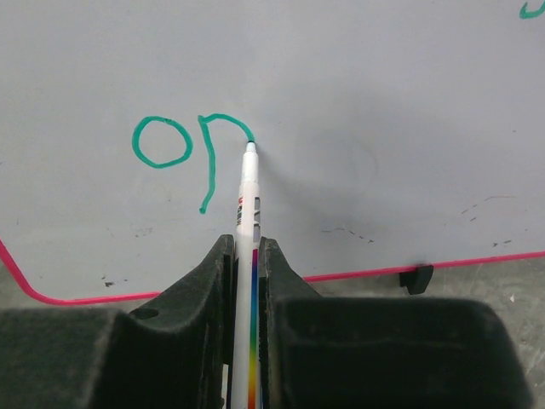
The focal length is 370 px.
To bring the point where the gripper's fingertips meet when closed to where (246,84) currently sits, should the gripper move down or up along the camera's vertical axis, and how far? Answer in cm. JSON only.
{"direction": "up", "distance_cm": 7.4}

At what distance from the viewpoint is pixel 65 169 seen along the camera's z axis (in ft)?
0.613

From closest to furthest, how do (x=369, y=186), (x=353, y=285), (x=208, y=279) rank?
(x=208, y=279) → (x=369, y=186) → (x=353, y=285)

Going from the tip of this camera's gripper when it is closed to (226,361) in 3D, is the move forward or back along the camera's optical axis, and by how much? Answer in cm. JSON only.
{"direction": "back", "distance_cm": 3.5}

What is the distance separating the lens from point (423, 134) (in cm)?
20.8

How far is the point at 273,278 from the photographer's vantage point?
0.340ft

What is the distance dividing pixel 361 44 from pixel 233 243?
0.344ft

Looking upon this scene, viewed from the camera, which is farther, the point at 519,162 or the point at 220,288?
the point at 519,162

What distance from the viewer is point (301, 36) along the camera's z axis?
0.522ft

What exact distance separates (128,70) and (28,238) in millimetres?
124

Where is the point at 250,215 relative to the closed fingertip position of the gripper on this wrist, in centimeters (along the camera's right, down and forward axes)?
(-0.1, -1.4, 0.4)

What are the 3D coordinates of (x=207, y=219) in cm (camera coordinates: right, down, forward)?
(-4.0, 0.9, 22.8)

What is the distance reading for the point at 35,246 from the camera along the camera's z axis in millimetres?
218

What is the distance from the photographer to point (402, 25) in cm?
16.2

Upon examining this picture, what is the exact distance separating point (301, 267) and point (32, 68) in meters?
0.201

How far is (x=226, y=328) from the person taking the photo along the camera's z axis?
0.118 metres

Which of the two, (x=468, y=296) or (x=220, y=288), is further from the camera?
(x=468, y=296)

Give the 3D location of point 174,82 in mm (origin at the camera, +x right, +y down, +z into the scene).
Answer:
(-44, -55, 165)

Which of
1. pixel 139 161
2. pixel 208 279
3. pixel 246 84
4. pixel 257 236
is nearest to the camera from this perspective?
pixel 208 279

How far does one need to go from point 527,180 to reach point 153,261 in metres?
0.255

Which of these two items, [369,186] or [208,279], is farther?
[369,186]

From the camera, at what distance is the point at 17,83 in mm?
154

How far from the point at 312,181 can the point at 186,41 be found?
0.105 metres

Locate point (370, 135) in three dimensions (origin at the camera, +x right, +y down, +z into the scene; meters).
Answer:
(0.053, -0.038, 0.202)

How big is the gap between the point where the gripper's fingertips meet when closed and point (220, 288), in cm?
4.2

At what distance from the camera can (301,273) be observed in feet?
0.903

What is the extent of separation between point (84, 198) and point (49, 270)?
0.068 meters
